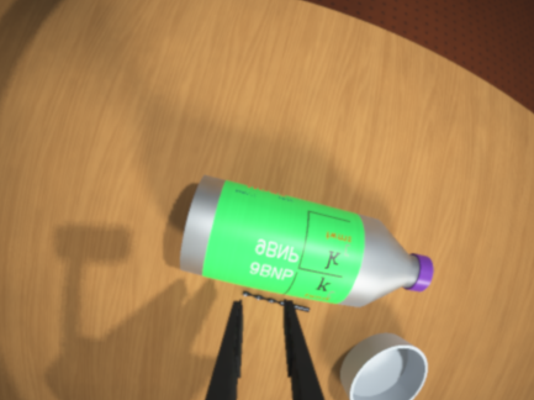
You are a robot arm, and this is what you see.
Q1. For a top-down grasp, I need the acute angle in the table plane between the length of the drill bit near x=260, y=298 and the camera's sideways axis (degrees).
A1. 18°

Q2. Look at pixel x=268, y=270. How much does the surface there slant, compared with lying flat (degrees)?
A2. 26°

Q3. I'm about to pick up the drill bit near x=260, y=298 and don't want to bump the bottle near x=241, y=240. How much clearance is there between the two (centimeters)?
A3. 2.3 cm

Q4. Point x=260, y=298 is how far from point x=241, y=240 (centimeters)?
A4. 8.7 cm

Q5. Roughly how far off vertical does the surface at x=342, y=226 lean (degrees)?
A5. 48°

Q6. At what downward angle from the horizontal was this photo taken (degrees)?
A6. 84°

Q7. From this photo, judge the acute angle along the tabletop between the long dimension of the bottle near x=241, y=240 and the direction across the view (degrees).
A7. 14°

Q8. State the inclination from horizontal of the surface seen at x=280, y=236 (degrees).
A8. 13°

